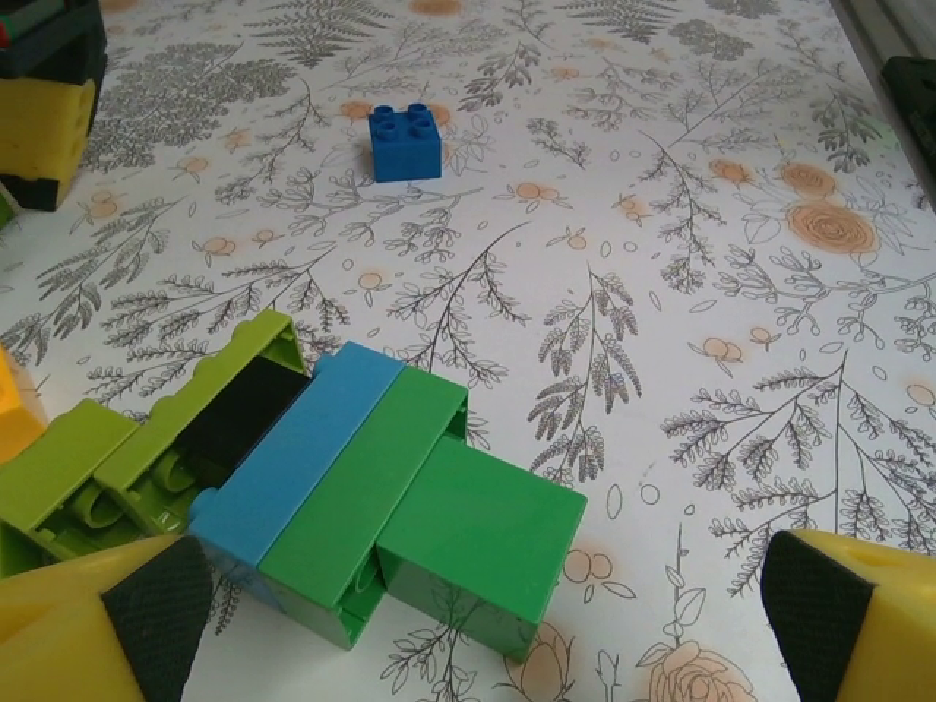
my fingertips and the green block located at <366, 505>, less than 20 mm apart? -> no
